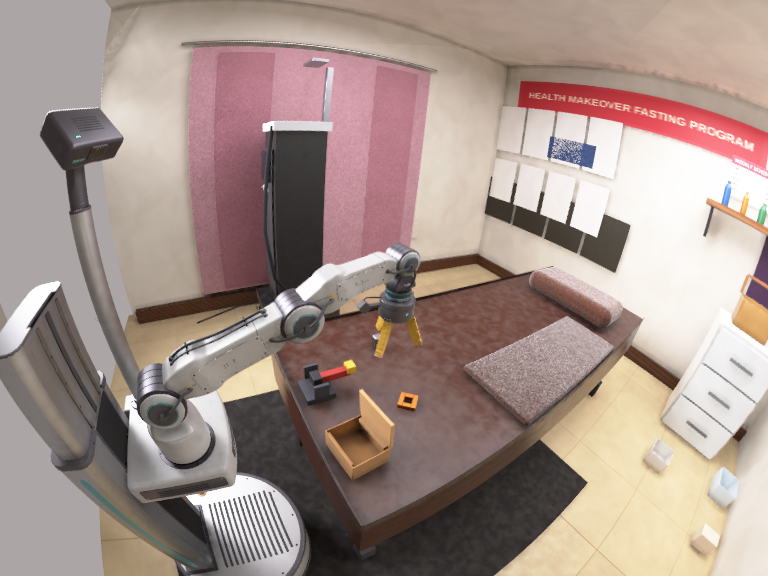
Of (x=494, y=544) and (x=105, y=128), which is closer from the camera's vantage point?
(x=105, y=128)

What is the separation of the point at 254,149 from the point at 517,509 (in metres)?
2.93

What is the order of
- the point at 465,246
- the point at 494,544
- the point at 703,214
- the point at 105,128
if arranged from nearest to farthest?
the point at 105,128 < the point at 494,544 < the point at 703,214 < the point at 465,246

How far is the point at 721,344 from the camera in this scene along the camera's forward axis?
1.20 metres

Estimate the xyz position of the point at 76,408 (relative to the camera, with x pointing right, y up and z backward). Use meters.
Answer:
(-0.565, -0.221, -0.338)

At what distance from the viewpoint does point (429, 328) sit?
1.38m

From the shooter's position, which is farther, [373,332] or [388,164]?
[388,164]

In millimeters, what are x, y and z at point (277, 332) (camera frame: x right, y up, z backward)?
(-201, -84, -558)

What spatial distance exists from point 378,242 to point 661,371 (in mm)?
3170

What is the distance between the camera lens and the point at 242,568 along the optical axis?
0.69m

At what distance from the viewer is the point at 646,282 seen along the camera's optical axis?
2187 mm

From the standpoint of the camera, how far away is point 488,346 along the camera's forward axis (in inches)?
50.69

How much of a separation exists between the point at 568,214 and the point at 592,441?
2.25 m

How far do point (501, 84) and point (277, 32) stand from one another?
264.6 centimetres

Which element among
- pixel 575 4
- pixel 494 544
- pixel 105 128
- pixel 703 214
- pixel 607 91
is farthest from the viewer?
pixel 607 91

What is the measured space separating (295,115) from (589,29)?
2429 mm

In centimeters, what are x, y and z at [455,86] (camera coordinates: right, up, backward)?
(76.5, 215.6, -278.2)

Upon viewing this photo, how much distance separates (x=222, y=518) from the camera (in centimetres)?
84.9

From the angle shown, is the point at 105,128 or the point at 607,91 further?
the point at 607,91

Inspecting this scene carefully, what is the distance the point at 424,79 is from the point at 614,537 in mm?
3797

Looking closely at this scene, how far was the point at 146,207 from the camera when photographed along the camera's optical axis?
1.90 meters

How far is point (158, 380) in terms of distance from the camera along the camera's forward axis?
45.7 centimetres

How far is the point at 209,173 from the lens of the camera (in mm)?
2021
